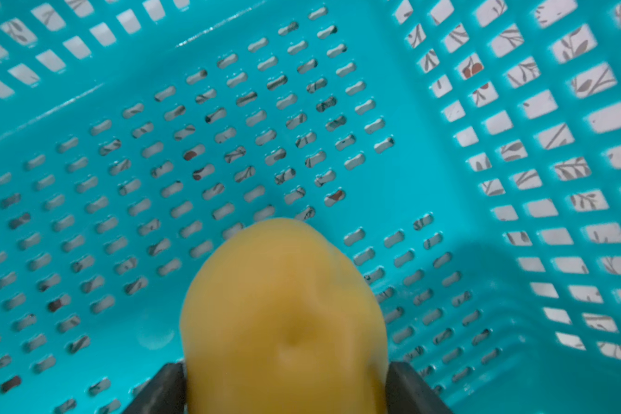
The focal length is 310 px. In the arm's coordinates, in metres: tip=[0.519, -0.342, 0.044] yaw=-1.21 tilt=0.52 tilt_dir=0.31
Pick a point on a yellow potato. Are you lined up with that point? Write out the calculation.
Yellow potato: pixel (283, 311)
Where the gripper would land: (282, 381)
Gap right in the image ~ -0.001 m
Gap up in the image ~ 0.023 m
Image right, in the arm's axes = (cos(yaw), sin(yaw)) = (cos(-1.21), sin(-1.21)) = (0.353, -0.936)
Image up, in the arm's axes = (-sin(yaw), cos(yaw)) = (0.936, 0.353)
Move = gap right * image right + gap up * image up = -0.001 * (0.353, -0.936) + 0.023 * (0.936, 0.353) = (0.021, 0.009) m
New position = tip + move = (0.519, -0.342) + (0.021, 0.009) = (0.540, -0.333) m
Length of the move = sqrt(0.021**2 + 0.009**2) = 0.023 m
Lined up (within 0.02 m)? 0.023 >= 0.02, so no
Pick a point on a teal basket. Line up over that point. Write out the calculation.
Teal basket: pixel (204, 119)
Where the gripper would land: (282, 381)
Gap right in the image ~ -0.033 m
Gap up in the image ~ 0.086 m
Image right, in the arm's axes = (cos(yaw), sin(yaw)) = (cos(-1.21), sin(-1.21)) = (0.353, -0.936)
Image up, in the arm's axes = (-sin(yaw), cos(yaw)) = (0.936, 0.353)
Move = gap right * image right + gap up * image up = -0.033 * (0.353, -0.936) + 0.086 * (0.936, 0.353) = (0.069, 0.061) m
New position = tip + move = (0.519, -0.342) + (0.069, 0.061) = (0.588, -0.281) m
Length of the move = sqrt(0.069**2 + 0.061**2) = 0.092 m
Lined up before the move (within 0.02 m)? 0.092 >= 0.02, so no
